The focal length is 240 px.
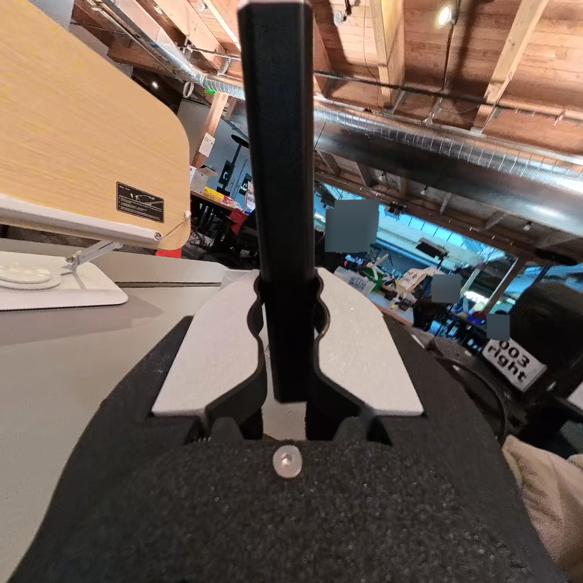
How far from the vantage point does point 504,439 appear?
0.510 feet

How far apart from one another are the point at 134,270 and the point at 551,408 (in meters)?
0.90

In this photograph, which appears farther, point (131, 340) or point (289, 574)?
point (131, 340)

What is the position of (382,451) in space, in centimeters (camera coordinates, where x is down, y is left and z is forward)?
(3.3, -1.9, 5.1)

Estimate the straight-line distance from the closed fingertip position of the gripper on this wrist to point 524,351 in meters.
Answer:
0.19

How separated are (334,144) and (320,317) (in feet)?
16.72

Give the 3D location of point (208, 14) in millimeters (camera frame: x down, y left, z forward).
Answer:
(-4597, 1371, 4054)

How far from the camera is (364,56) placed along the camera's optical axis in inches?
135.91

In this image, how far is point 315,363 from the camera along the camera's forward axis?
0.07 m

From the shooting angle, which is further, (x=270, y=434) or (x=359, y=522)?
(x=270, y=434)

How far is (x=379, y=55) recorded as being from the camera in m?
2.85

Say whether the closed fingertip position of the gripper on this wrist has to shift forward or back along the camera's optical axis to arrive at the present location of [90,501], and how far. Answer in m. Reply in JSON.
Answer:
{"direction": "back", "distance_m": 0.096}

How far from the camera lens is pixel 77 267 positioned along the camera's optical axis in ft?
1.41

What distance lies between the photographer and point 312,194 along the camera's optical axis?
0.10 m

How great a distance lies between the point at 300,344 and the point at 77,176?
1.154 ft

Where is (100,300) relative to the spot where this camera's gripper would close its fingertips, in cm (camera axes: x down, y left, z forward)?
(2.4, 29.2, 23.1)

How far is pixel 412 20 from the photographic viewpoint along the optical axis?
2.69 m

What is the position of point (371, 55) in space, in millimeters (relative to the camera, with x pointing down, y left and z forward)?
(-3266, -1107, 3384)

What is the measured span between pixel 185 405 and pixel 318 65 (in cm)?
505.8

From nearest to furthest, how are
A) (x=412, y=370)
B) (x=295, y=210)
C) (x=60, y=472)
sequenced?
1. (x=412, y=370)
2. (x=295, y=210)
3. (x=60, y=472)

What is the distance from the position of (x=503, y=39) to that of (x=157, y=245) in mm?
3965

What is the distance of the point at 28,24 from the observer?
25.6cm

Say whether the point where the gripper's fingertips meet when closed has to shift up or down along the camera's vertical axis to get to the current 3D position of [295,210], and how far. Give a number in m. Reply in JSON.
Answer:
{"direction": "up", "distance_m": 0.021}

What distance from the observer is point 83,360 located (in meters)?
0.27

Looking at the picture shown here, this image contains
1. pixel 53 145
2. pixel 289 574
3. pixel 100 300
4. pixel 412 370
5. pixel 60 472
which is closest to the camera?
pixel 289 574

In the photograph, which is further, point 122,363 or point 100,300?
point 100,300
